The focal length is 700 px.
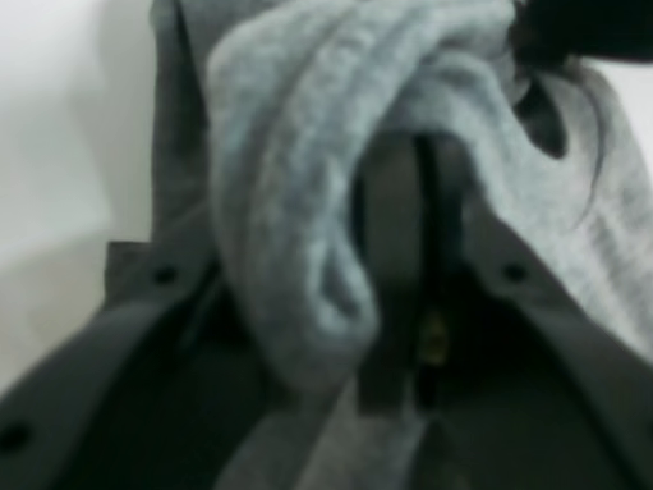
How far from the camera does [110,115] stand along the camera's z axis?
0.229 metres

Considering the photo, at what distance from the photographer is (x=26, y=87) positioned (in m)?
0.229

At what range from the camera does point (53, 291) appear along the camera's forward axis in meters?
0.217

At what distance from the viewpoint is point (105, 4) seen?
0.236m

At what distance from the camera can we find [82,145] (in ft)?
0.743

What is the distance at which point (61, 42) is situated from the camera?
233 millimetres

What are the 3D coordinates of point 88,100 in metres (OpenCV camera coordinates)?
(-0.078, -0.048, 0.229)

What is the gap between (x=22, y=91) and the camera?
22.9cm

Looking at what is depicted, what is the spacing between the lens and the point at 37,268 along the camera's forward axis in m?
0.218

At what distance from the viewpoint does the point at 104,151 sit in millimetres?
226
